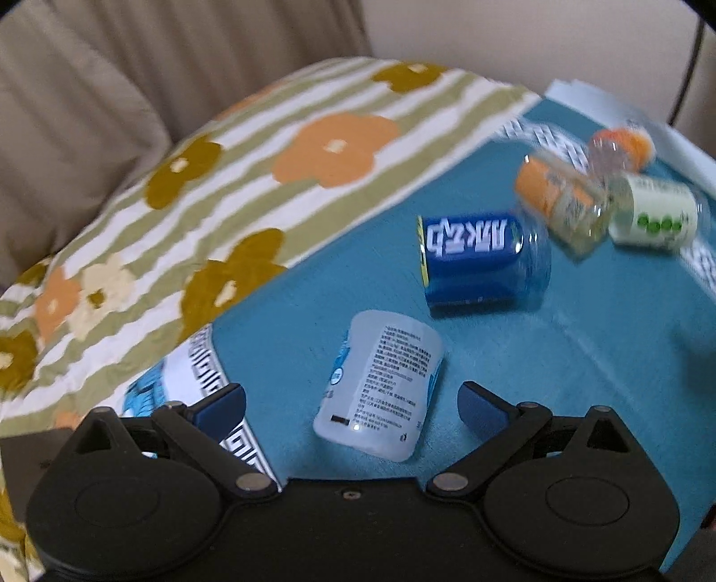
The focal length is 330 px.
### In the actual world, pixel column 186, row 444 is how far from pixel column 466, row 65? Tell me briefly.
My estimate is 120.9 cm.

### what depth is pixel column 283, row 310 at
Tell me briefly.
I'd say 27.6 cm.

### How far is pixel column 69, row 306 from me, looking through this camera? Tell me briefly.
Somewhere near 68.8 cm.

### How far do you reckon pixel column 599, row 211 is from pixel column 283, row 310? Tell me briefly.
Roughly 26.5 cm.

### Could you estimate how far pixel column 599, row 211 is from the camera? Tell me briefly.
Its depth is about 18.8 cm.

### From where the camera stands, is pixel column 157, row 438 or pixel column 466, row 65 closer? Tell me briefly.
Pixel column 157, row 438 is closer to the camera.

